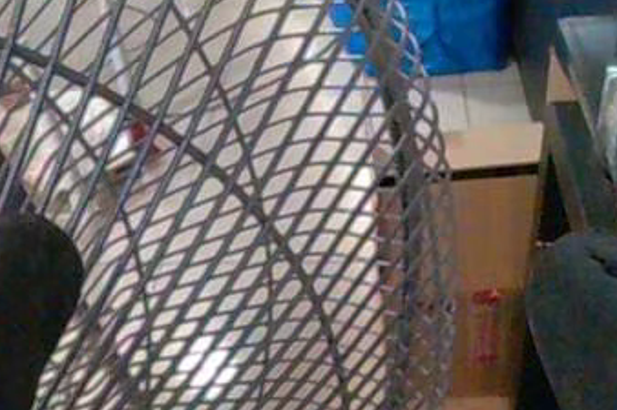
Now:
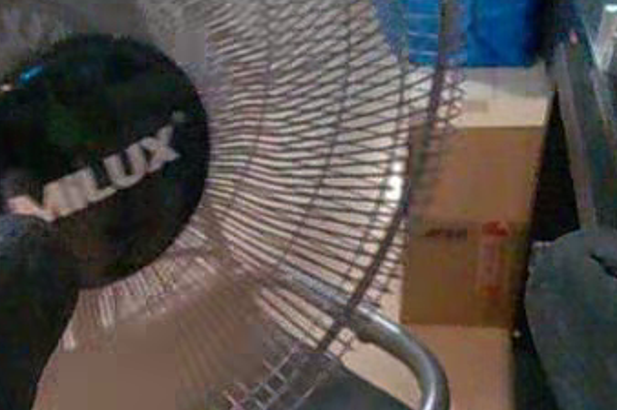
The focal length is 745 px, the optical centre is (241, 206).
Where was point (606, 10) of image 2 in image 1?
[610, 73]
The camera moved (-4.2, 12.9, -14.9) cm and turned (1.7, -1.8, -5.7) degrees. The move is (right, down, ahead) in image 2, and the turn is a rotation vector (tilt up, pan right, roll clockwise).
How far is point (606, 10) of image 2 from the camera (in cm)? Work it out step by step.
Match in image 1: (610, 73)
Lens distortion: small
Without the rotation = (610, 73) rotated by (-1.7, 1.8, 5.7) degrees = (648, 133)
Parallax in y = 133 − 10 = 123 px
Pixels from centre = 133 − 206 = -73 px
Depth = (focal length × move down − pixels from centre × move ahead) ÷ parallax = (745 × 12.9 − (-73) × (-14.9)) ÷ 123 = (9610.5 − 1087.7) ÷ 123 = 8522.8 ÷ 123 = 69.3 cm
